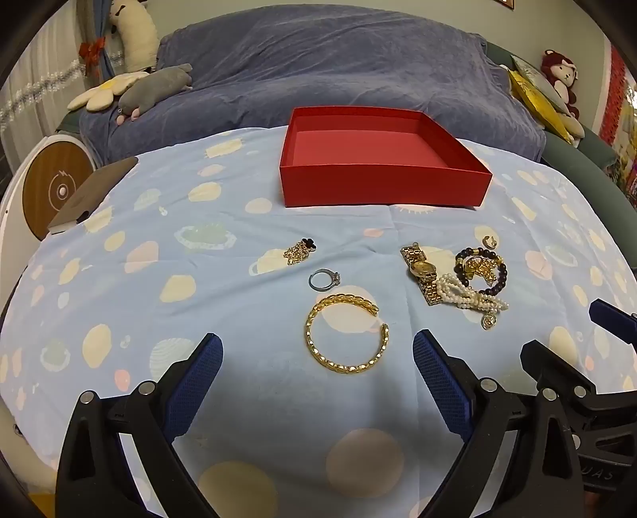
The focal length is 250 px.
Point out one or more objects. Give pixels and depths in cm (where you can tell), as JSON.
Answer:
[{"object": "red-haired doll", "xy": [561, 76]}, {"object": "blue-grey blanket", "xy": [339, 60], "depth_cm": 86.9}, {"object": "grey plush", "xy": [155, 86], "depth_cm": 71.7}, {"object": "light blue cloth", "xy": [199, 279], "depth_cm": 19.5}, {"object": "flower cushion", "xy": [106, 90]}]

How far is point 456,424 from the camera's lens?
0.204ft

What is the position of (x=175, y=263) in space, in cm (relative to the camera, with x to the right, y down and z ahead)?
(-13.8, -0.5, 20.7)

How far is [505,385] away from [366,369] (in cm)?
11.4

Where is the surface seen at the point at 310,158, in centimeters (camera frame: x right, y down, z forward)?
(-1.4, -15.6, 32.9)

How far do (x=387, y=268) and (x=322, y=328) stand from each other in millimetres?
77

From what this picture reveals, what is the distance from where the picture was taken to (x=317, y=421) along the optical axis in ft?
0.424

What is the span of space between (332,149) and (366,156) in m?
0.055

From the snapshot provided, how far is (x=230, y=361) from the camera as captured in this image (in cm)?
15.3

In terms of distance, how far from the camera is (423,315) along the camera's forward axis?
0.574 ft

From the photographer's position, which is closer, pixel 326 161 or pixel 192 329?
pixel 192 329

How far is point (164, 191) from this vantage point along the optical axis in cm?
29.2

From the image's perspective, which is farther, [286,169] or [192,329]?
[286,169]

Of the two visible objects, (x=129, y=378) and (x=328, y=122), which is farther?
(x=328, y=122)

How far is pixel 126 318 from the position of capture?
16.6cm

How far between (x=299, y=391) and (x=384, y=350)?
0.064 m

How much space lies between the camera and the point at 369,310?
0.178 m

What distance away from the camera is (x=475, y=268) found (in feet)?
0.664
